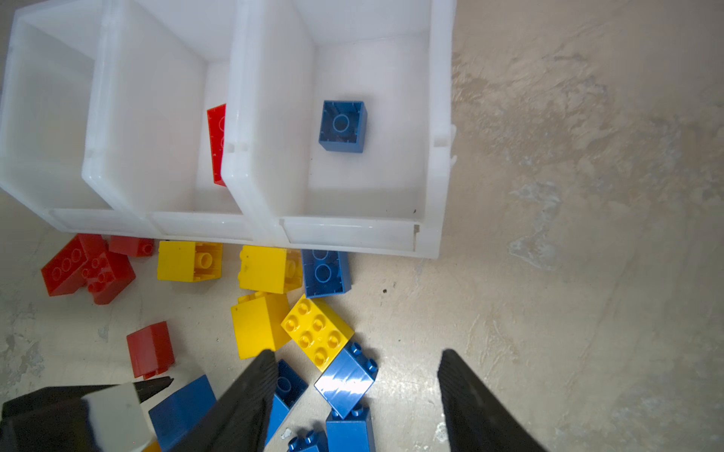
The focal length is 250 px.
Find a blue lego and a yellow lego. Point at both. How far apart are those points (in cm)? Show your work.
Blue lego: at (343, 127), depth ≈ 20.1 cm
Yellow lego: at (313, 324), depth ≈ 19.4 cm
Gap across the image ≈ 14.4 cm
Depth gap = 20.1 - 19.4 = 0.7 cm
Straight-line distance = sqrt(gap across the image^2 + depth gap^2) = sqrt(14.4^2 + 0.7^2) = 14.4 cm
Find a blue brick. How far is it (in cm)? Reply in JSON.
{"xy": [328, 281], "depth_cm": 20.1}
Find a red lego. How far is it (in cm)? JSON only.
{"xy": [149, 342], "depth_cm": 24.0}
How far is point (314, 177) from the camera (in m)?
0.22
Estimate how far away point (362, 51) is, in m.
0.22
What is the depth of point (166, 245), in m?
0.22
